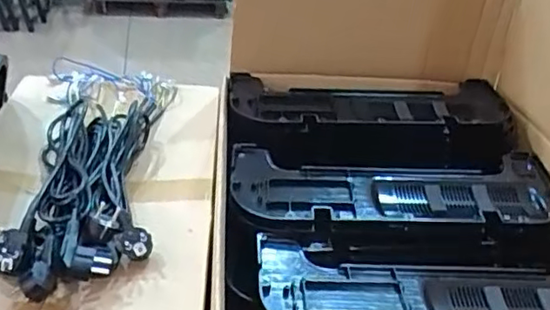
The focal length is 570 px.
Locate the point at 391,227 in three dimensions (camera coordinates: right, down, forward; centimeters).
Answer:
(15.6, 9.8, 76.9)

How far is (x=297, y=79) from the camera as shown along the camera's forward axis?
106.6 cm

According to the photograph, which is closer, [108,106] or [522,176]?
[522,176]

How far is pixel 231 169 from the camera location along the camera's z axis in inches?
33.27

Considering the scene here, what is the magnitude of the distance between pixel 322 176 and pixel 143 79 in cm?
37.4

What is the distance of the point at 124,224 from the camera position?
688 mm

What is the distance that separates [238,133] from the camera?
911 millimetres

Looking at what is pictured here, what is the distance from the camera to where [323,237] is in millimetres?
762

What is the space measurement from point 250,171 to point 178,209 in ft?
0.438

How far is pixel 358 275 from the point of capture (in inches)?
28.36

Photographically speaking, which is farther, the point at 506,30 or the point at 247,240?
the point at 506,30

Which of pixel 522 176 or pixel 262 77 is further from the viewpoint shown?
pixel 262 77

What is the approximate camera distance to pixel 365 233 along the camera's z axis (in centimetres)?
76.2

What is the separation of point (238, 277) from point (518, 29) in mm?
654

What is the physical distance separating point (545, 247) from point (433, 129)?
23.9 centimetres

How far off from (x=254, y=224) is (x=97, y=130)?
286 millimetres

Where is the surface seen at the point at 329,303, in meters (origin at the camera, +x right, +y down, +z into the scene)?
(0.064, 0.173, 0.671)

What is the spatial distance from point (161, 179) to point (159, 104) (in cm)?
20.4

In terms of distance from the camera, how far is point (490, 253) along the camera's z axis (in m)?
0.772

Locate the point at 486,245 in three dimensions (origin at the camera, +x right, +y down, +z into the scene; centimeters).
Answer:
(28.6, 12.2, 77.1)

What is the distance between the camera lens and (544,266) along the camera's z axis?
0.766m

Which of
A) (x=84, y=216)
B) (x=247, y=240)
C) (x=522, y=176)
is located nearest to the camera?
(x=84, y=216)

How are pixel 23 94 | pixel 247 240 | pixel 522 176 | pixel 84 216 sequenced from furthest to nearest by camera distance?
pixel 23 94 → pixel 522 176 → pixel 247 240 → pixel 84 216
